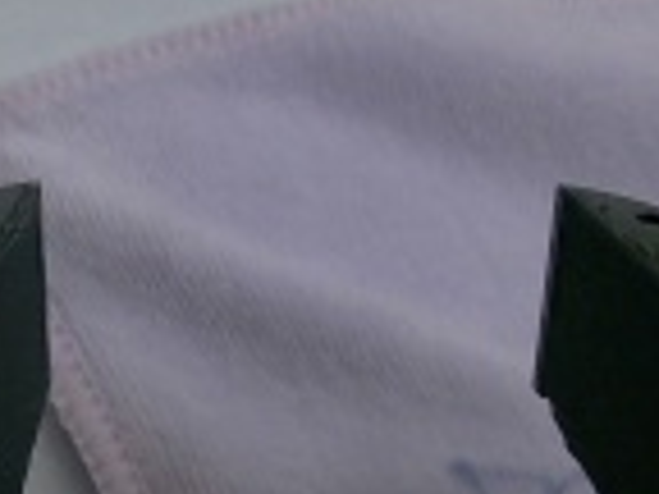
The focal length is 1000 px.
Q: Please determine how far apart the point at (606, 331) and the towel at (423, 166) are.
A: Roughly 7.6 cm in a straight line.
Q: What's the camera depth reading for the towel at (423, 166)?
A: Maybe 16.7 cm.
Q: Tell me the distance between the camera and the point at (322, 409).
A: Estimated at 14.0 cm.
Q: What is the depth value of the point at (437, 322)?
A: It's roughly 15.1 cm from the lens.
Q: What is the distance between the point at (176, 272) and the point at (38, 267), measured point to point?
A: Around 4.6 cm.
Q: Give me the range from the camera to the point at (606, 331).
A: Close to 9.6 cm.
